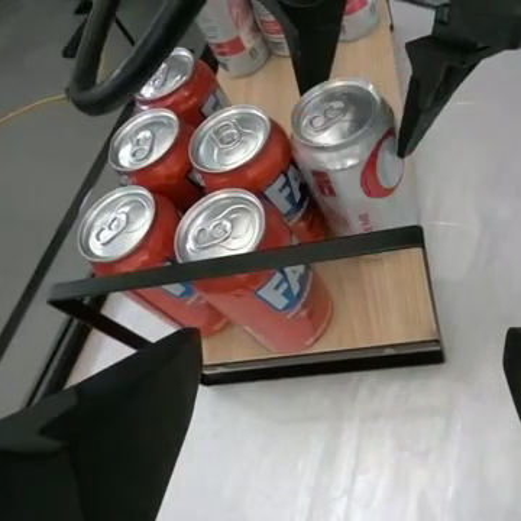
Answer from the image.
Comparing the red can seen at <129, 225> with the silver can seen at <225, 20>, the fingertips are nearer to the red can.
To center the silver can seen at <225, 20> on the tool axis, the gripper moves 9.1 cm to the left and 12.5 cm up.
